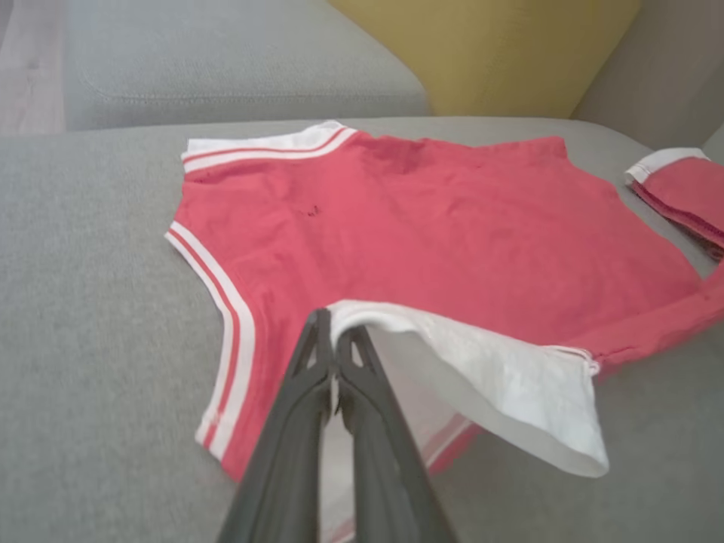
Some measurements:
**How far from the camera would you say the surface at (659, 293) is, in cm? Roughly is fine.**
Close to 31 cm.

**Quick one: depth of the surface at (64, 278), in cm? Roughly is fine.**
Looks like 19 cm.

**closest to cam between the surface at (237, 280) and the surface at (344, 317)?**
The surface at (344, 317), I think.

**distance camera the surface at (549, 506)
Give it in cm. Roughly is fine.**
Somewhere near 19 cm.

